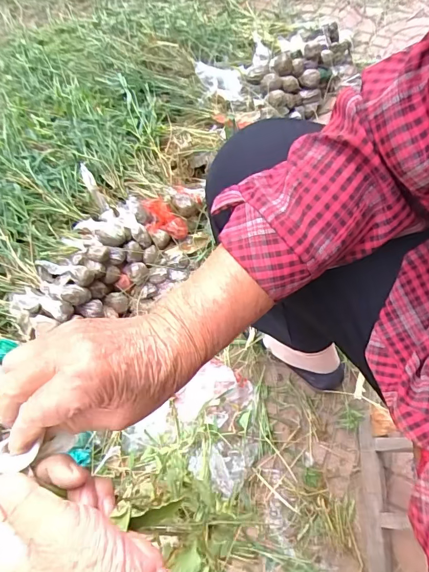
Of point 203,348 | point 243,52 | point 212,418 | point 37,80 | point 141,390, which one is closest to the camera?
point 141,390

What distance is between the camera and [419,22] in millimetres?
1276

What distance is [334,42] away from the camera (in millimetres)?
1101

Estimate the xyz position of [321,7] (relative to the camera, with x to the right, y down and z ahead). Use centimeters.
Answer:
(35.9, -93.2, 135.4)

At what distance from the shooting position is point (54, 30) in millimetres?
1484

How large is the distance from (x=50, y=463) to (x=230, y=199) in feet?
0.75

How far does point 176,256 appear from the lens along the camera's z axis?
801mm

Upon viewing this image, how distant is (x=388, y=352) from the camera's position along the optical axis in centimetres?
36.1

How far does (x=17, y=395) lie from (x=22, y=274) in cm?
50.3

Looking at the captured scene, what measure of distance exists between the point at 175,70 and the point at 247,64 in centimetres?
18.2

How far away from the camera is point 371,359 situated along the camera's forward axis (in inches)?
14.47

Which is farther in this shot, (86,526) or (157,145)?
(157,145)

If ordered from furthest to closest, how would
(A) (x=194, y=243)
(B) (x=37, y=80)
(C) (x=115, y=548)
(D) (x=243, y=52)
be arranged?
(B) (x=37, y=80), (D) (x=243, y=52), (A) (x=194, y=243), (C) (x=115, y=548)

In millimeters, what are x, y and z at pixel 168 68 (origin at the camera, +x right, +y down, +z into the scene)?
(-117, -555, 1030)

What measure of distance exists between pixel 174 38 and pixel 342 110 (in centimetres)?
99.5

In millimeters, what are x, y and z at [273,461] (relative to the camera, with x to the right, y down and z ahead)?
(100, 297, 682)

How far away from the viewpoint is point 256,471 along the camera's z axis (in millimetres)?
677

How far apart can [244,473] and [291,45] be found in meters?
1.02

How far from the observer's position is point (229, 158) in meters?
0.41

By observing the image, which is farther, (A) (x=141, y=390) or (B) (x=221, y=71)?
(B) (x=221, y=71)

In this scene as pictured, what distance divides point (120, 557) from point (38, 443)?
90 mm

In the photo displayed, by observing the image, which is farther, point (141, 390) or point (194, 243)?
point (194, 243)

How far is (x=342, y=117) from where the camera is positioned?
0.991 ft
